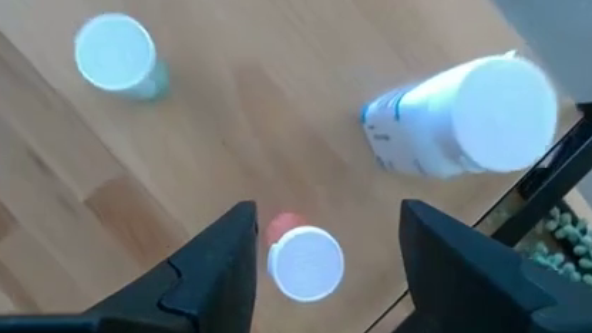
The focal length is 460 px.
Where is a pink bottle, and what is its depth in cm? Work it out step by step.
Position in the image: (305, 263)
Edge pixels: (281, 291), (318, 228)
Apparent size = sqrt((318 - 281)^2 + (291 - 228)^2) = 73 px
Physical size: about 2.6 cm
Distance from the camera = focal length * physical size / apparent size = 460 * 2.6 / 73 = 16.4 cm
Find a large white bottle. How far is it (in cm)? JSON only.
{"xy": [467, 118], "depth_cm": 15.1}
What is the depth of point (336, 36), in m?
0.232
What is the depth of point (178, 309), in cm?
5.8
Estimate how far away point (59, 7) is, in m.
0.212
